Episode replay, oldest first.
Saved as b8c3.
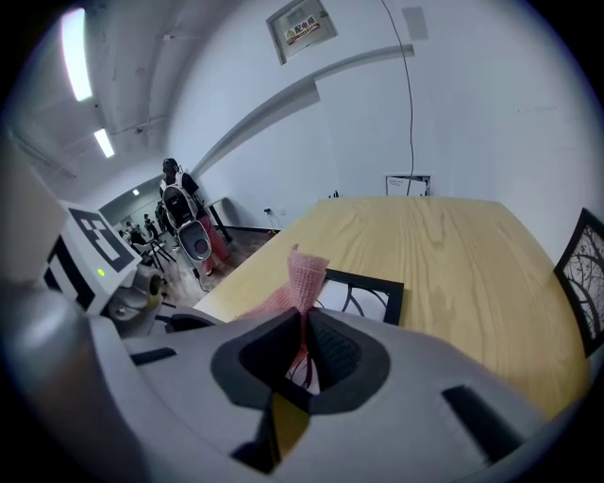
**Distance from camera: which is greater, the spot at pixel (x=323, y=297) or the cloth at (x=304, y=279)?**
spot at pixel (x=323, y=297)

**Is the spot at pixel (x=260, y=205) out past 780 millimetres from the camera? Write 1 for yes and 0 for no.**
1

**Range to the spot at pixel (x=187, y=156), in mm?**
2176

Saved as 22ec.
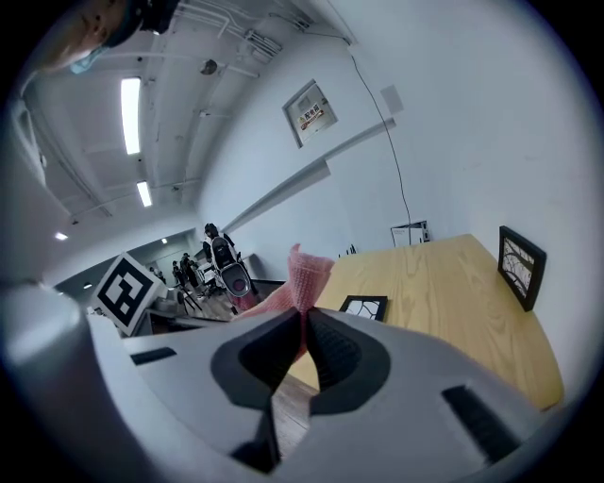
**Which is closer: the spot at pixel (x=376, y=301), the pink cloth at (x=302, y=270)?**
pink cloth at (x=302, y=270)

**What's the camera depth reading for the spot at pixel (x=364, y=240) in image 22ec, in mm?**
1234

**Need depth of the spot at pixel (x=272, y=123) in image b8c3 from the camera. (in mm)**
1106

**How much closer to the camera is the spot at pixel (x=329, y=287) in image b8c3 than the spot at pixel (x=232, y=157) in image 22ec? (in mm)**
1851

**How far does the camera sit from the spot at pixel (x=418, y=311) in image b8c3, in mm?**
120

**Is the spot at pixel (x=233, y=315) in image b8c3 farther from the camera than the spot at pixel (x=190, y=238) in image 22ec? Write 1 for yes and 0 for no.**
0

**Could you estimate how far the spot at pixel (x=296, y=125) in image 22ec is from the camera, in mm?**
1228

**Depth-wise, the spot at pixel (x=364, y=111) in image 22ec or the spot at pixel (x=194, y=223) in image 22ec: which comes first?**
spot at pixel (x=364, y=111) in image 22ec

